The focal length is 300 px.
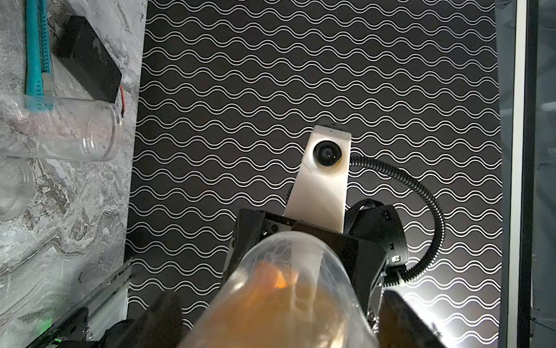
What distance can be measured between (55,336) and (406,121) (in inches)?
31.85

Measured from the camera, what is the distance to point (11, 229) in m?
0.377

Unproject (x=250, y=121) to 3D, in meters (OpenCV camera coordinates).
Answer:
(-0.070, -0.130, 0.766)

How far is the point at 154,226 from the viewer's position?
2.502 ft

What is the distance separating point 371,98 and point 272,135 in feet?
0.906

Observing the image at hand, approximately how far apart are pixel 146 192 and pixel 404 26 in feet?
2.571

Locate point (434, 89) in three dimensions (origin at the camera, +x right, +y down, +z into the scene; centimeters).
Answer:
(41.9, -21.3, 78.6)

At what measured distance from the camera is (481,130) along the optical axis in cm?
79.0

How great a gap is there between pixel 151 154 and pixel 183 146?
7.8 cm

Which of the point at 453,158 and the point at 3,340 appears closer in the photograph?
the point at 3,340

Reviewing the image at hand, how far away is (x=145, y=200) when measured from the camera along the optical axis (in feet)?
2.478

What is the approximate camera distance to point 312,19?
2.513 ft

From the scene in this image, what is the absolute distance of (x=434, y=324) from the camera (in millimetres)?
804

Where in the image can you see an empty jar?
(45, 128)

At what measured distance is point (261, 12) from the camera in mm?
755

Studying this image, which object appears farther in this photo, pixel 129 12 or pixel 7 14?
pixel 129 12

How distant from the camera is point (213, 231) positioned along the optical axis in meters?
0.777

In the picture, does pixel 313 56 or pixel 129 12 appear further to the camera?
pixel 313 56
